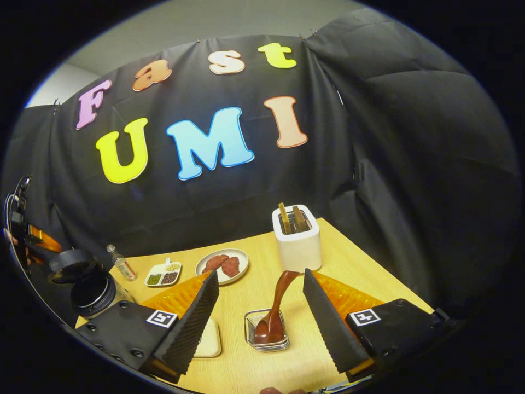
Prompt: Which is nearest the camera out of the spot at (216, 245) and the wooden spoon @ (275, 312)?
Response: The wooden spoon @ (275, 312)

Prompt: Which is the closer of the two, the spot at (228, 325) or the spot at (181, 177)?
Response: The spot at (228, 325)

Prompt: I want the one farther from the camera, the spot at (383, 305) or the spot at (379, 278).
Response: The spot at (379, 278)

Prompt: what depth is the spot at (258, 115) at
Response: 29.4 inches

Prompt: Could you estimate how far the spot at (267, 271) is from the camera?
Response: 20.6 inches

